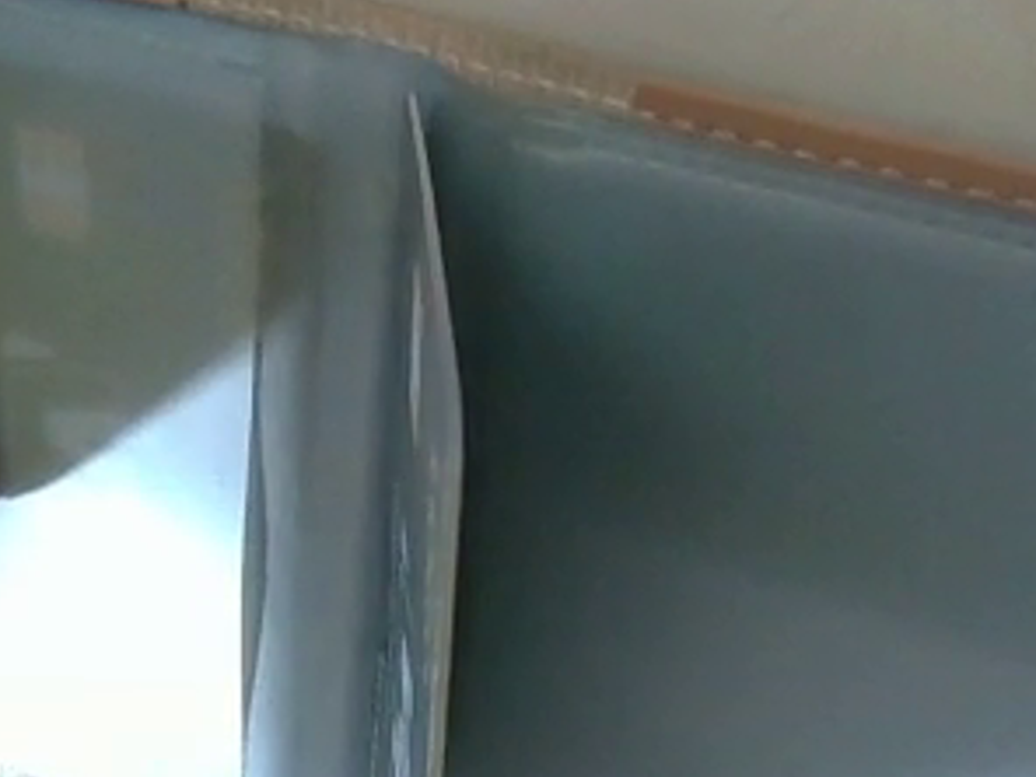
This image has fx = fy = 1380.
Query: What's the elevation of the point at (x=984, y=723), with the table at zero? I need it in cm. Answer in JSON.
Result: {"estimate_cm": 0.0}
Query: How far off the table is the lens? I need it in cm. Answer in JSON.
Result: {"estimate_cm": 10.2}
